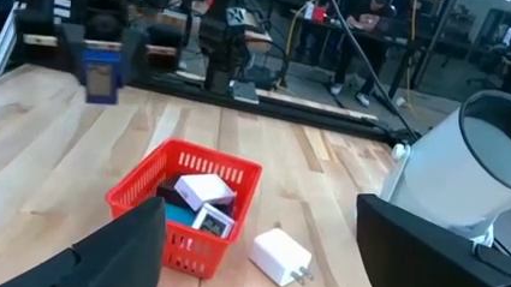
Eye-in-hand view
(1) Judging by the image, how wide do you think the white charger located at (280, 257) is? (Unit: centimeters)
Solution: 4.2 centimeters
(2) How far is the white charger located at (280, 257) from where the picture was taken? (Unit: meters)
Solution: 0.352 meters
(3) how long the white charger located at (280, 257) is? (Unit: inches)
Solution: 2.4 inches
